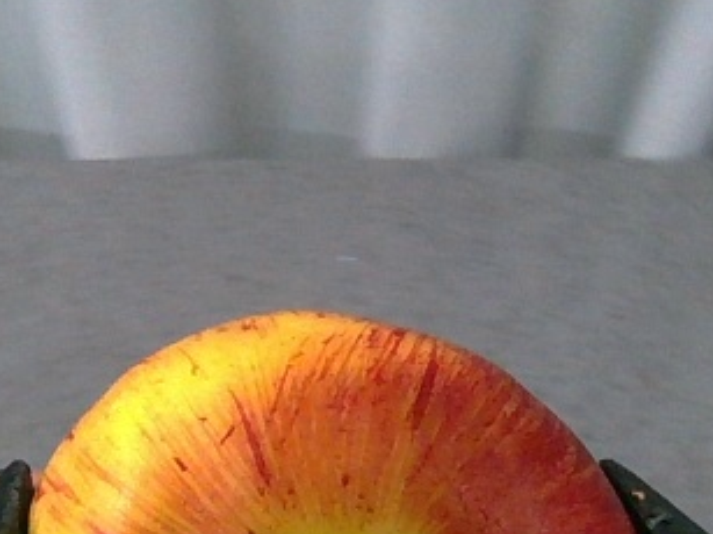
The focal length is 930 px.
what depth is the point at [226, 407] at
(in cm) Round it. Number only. 8
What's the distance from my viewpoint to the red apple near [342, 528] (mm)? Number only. 79
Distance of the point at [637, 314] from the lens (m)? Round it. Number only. 0.35
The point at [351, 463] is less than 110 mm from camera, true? yes
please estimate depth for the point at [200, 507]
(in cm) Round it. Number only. 8
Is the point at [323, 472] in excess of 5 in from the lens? no
